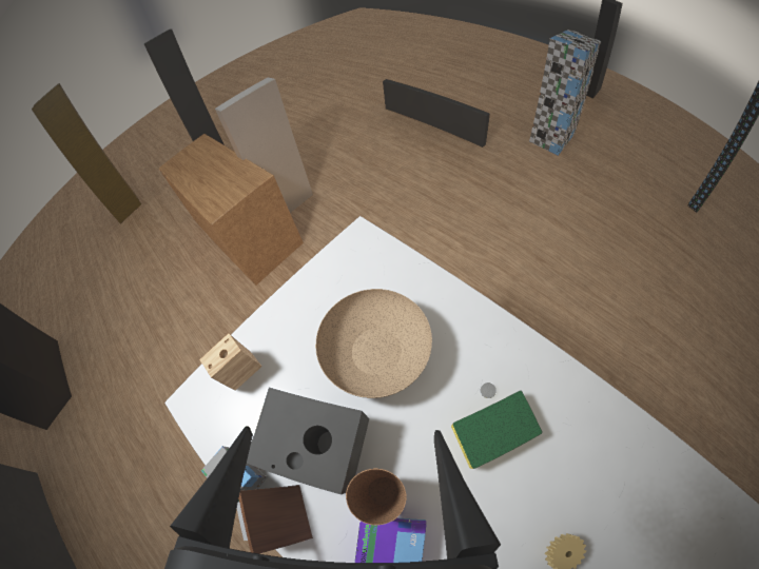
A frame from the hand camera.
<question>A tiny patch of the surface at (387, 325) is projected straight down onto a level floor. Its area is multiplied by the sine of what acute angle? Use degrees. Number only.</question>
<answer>61</answer>
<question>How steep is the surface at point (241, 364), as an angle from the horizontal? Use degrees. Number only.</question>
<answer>90</answer>
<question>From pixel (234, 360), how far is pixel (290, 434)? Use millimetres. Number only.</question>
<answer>143</answer>
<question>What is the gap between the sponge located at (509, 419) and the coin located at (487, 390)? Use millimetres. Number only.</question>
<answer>11</answer>
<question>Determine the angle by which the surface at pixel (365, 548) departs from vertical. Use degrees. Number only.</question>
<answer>90</answer>
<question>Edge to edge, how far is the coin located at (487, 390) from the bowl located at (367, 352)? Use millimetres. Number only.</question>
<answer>96</answer>
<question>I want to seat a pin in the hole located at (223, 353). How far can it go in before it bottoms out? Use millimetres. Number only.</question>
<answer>11</answer>
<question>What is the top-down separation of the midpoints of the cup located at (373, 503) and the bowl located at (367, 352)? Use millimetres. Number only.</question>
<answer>213</answer>
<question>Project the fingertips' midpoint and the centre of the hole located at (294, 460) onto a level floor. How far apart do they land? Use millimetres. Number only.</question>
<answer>120</answer>
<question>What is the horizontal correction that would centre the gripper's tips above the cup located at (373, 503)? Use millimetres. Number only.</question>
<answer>51</answer>
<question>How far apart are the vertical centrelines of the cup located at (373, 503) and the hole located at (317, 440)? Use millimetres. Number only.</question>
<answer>103</answer>
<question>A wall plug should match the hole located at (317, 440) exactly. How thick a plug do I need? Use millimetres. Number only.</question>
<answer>38</answer>
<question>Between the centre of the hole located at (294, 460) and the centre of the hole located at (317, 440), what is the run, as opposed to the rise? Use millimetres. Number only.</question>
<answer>41</answer>
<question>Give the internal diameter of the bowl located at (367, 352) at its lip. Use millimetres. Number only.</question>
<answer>166</answer>
